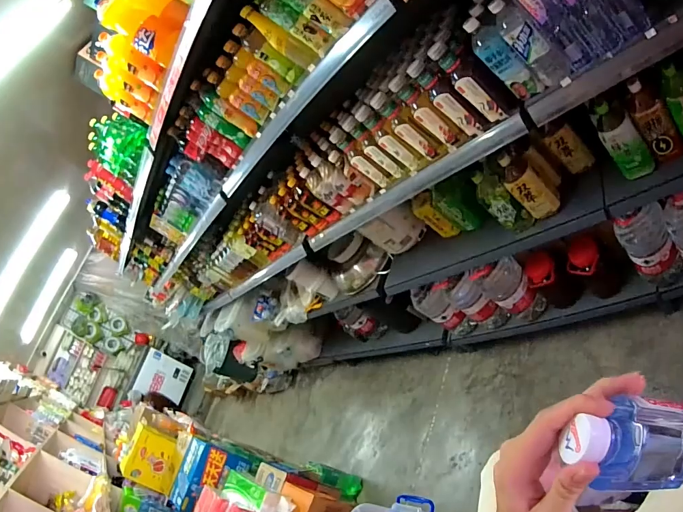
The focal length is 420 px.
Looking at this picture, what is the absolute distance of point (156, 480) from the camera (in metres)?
1.64

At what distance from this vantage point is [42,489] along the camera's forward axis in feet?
4.65

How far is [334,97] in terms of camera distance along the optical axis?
1.29 meters

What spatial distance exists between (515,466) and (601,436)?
58 millimetres

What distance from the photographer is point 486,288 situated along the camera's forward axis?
1.41m

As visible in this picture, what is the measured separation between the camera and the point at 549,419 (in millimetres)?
212

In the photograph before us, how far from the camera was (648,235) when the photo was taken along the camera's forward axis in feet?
3.04

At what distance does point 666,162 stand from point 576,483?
914mm

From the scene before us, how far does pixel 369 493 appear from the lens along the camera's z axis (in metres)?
1.81

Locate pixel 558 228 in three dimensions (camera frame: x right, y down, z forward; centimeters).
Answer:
(61.5, -7.9, 108.1)

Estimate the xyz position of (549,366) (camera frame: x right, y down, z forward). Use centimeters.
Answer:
(77.5, 41.6, 139.6)

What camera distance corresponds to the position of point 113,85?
1.10 metres

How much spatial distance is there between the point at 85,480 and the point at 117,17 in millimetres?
2086

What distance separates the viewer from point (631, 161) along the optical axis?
0.78 meters

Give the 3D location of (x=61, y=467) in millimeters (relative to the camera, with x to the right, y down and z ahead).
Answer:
(-1393, 1048, 1545)

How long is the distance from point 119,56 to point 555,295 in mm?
1558
